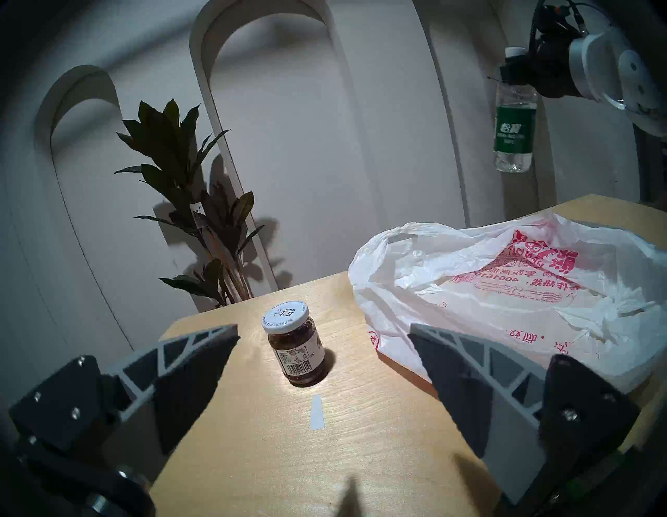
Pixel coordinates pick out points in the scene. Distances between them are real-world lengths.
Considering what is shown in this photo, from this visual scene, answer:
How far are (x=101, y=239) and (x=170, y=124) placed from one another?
3.809ft

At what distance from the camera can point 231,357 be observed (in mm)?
392

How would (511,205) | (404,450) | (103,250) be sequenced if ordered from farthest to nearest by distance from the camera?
(511,205), (103,250), (404,450)

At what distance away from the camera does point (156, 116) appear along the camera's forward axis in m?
0.955

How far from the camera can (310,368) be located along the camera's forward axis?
0.287m

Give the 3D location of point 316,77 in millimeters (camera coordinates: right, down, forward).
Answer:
(-72, -1090, 1433)

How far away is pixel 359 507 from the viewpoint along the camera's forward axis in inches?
6.17

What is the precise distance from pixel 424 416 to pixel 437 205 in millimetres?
1505

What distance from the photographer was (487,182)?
169.8cm

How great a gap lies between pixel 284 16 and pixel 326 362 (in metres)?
1.907

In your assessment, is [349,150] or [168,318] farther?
[168,318]

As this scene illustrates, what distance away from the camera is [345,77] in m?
1.397

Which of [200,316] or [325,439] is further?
[200,316]

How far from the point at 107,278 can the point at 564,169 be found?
3.416 m

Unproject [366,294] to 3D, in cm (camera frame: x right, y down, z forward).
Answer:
(4.6, 4.6, 31.3)

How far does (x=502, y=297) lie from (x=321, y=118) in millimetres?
1508

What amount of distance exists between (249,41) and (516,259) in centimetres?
180.0

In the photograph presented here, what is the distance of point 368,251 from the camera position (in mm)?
402

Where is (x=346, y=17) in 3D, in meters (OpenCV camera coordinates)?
(0.098, -1.315, 1.186)

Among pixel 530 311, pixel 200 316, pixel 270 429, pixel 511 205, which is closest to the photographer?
pixel 270 429

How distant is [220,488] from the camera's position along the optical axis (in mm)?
191

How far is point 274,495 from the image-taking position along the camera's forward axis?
17.9 cm
